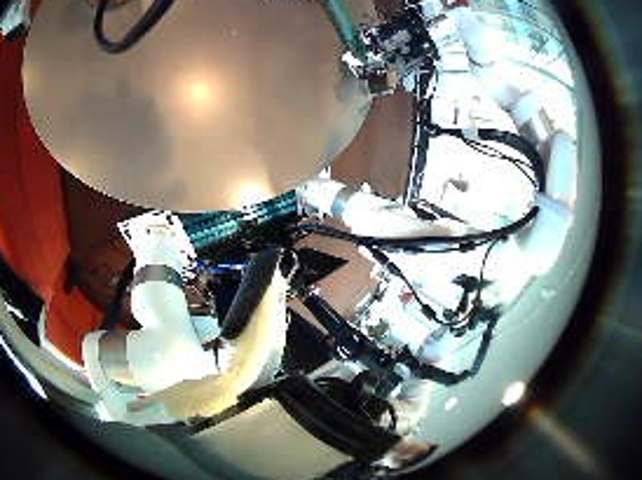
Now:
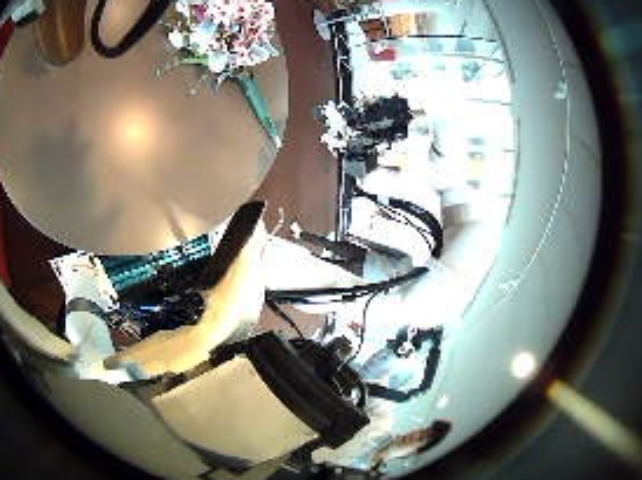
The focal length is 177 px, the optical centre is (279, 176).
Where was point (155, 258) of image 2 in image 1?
[239, 214]
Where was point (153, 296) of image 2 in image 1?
[235, 252]
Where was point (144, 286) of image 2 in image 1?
[225, 244]
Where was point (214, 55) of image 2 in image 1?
out of view
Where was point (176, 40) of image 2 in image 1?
out of view
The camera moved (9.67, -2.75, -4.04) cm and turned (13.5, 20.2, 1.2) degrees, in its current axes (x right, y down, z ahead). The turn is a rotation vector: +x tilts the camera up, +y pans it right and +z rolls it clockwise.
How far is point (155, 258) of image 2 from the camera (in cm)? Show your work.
In image 1: (239, 214)
Lens distortion: too large to triangulate
Depth by eye: about 39.5 cm
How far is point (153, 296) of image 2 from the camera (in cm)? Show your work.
In image 1: (235, 252)
Lens distortion: too large to triangulate
Depth by eye: about 37.1 cm
